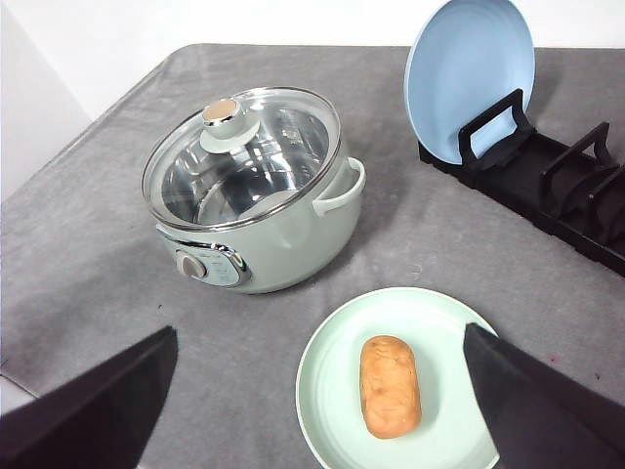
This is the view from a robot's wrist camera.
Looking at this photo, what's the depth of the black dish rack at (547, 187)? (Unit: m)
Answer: Approximately 0.483 meters
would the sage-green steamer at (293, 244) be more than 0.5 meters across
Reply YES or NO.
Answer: NO
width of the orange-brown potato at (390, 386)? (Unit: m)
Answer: Approximately 0.049 meters
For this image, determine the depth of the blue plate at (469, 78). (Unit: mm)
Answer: Approximately 561 millimeters
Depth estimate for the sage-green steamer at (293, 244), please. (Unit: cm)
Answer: Approximately 46.1 centimeters
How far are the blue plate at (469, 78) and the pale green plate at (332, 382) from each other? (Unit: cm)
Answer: Approximately 40.4 centimeters
